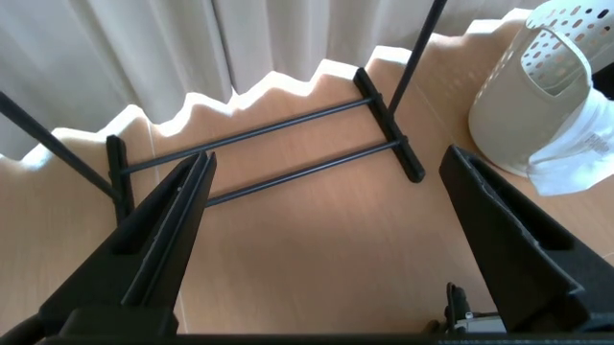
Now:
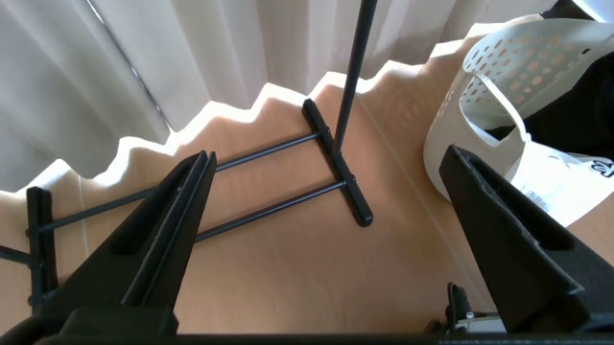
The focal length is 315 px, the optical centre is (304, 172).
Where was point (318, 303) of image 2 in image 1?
[375, 246]
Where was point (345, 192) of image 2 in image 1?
[398, 150]
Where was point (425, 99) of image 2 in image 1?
[467, 74]
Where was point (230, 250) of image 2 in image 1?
[293, 198]
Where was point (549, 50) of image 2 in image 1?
[597, 22]
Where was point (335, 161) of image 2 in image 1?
[388, 123]
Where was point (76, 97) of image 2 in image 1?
[165, 46]
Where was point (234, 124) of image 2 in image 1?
[290, 88]
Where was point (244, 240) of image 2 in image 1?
[305, 189]
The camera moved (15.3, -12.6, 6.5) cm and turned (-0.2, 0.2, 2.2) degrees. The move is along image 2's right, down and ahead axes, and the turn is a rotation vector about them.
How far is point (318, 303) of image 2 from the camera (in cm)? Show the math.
Match in image 1: (375, 246)
Lens distortion: small
Without the rotation = (375, 246) rotated by (0.2, -0.2, -2.2) degrees = (377, 242)
Parallax in y = 242 - 303 = -61 px
Pixels from centre = 242 - 172 = 70 px
Depth = (focal length * move down - pixels from centre * move ahead) / parallax = (315 * (-12.6) - 70 * 6.5) / (-61) = (-3969 - 455) / (-61) = -4424 / (-61) = 72.5 cm
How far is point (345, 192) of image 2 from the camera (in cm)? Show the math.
Match in image 1: (398, 150)
Lens distortion: small
Without the rotation = (398, 150) rotated by (0.2, -0.2, -2.2) degrees = (396, 145)
Parallax in x = 396 - 345 = 51 px
Pixels from centre = 396 - 304 = 92 px
Depth = (focal length * move right - pixels from centre * move ahead) / parallax = (315 * 15.3 - 92 * 6.5) / 51 = (4819.5 - 598) / 51 = 4221.5 / 51 = 82.8 cm
